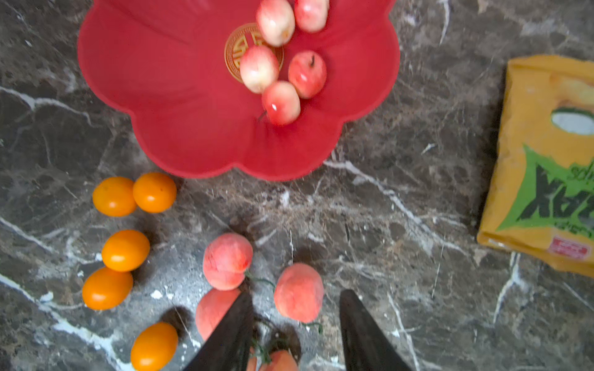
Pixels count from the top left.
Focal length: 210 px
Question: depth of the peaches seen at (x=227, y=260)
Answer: 16.3 centimeters

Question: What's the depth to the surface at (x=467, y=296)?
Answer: 20.4 centimeters

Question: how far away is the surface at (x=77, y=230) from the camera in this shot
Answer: 20.0 centimeters

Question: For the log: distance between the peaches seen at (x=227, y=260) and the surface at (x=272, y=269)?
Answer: 5.3 centimeters

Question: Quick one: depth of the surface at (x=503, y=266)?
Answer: 20.6 centimeters

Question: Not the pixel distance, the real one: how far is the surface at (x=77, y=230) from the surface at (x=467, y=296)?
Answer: 38.3 centimeters

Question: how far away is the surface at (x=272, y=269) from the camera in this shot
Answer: 20.1 centimeters

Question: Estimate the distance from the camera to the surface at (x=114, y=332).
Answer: 19.5 centimeters

